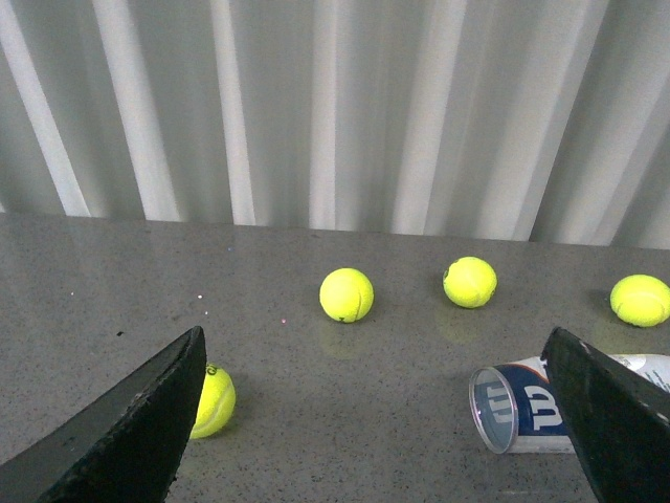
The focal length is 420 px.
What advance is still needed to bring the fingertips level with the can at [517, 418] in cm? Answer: approx. 16.1 centimetres
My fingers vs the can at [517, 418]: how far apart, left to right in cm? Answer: 14.8 centimetres to the right
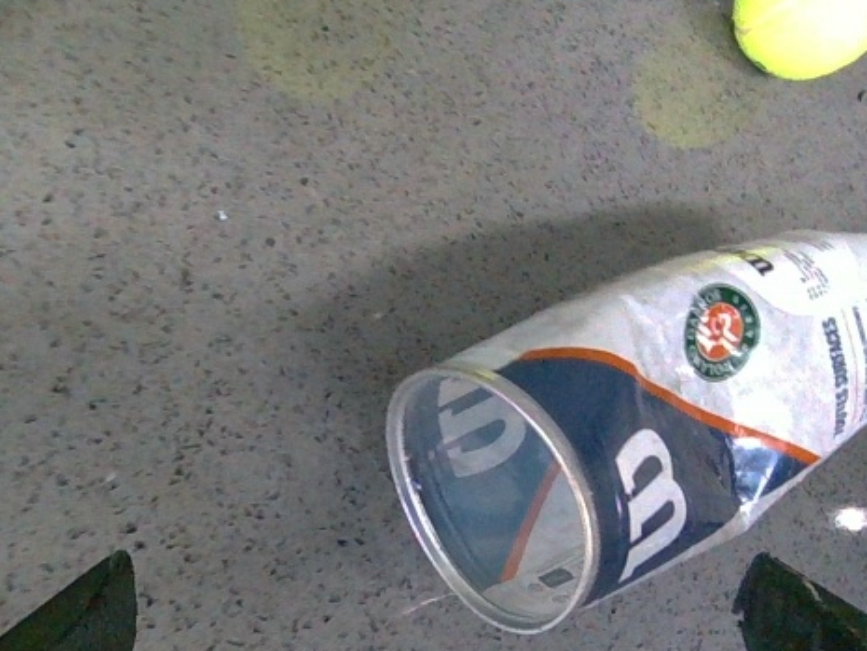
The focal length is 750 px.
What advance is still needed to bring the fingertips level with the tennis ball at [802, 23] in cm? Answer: approx. 29.8 centimetres
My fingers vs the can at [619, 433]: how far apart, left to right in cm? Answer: 5.4 centimetres to the right
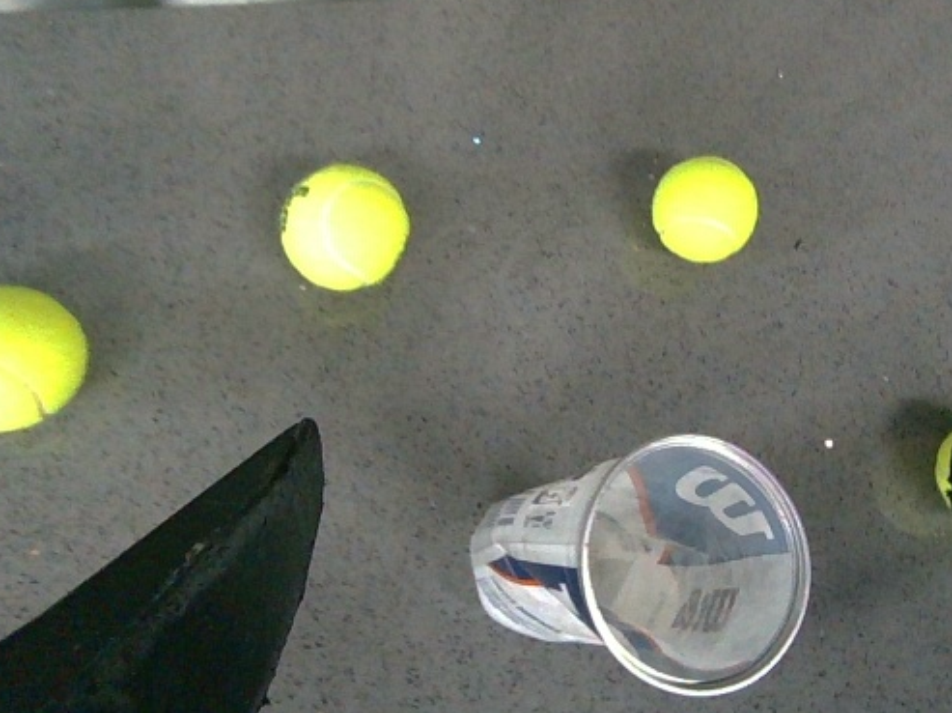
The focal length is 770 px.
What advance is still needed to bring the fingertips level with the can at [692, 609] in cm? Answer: approx. 7.9 centimetres
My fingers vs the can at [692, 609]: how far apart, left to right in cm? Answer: 3.2 centimetres to the right
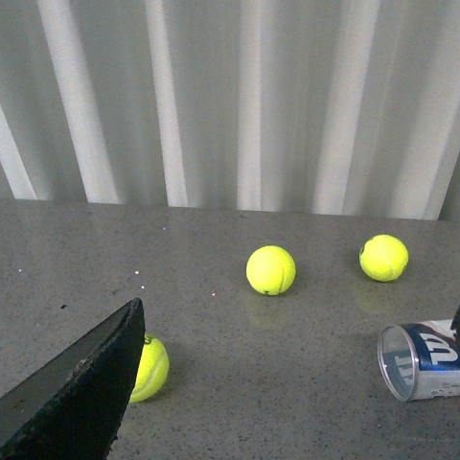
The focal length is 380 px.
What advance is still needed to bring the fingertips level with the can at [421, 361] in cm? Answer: approx. 17.3 centimetres
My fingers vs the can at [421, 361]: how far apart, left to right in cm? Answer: 14.1 centimetres to the right
